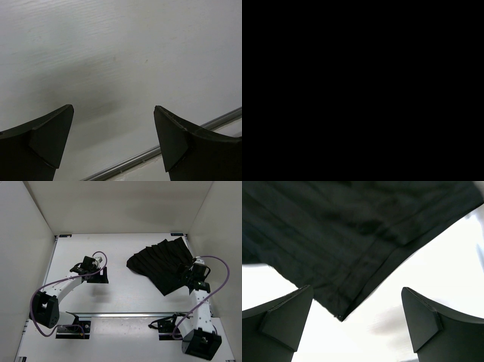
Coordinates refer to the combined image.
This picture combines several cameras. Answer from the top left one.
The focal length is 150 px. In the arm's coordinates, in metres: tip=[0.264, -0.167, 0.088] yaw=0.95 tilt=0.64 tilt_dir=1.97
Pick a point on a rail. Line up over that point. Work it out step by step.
Rail: at (151, 152)
Spot straight below the gripper: (95, 86)
Offset right in the picture ≈ 0.111 m
Offset up in the picture ≈ -0.162 m
Picture right, in the arm's axes = (cos(yaw), sin(yaw)) = (cos(0.95), sin(0.95)) = (0.582, 0.813)
Picture up, in the arm's axes = (-sin(yaw), cos(yaw)) = (-0.813, 0.582)
Move = offset right × picture right + offset up × picture up = 0.111 × (0.582, 0.813) + (-0.162) × (-0.813, 0.582) = (0.196, -0.004) m
Target = tip + move = (0.264, -0.167) + (0.196, -0.004) = (0.460, -0.171) m
Distance to move = √(0.196² + (-0.004)²) = 0.196 m
Lined up already (within 0.02 m)? 0.196 ≥ 0.02, so no
